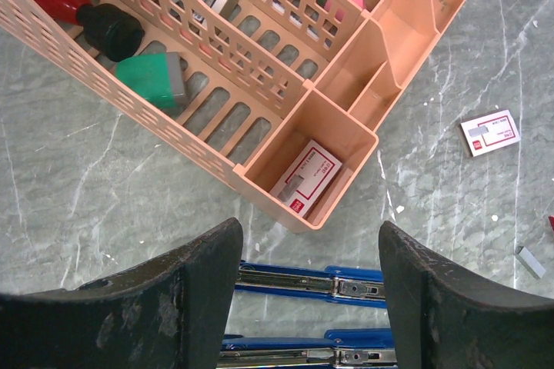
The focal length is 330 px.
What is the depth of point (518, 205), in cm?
37.0
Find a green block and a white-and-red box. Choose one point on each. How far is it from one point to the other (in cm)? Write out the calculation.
Green block: at (150, 73), depth ≈ 27.5 cm
White-and-red box: at (298, 190), depth ≈ 29.8 cm
Gap in the image plane ≈ 15.6 cm
Depth gap = 29.8 - 27.5 = 2.3 cm
Straight-line distance = √(gap in the image plane² + depth gap²) = √(15.6² + 2.3²) = 15.8 cm
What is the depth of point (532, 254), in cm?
36.2
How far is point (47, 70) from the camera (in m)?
0.28
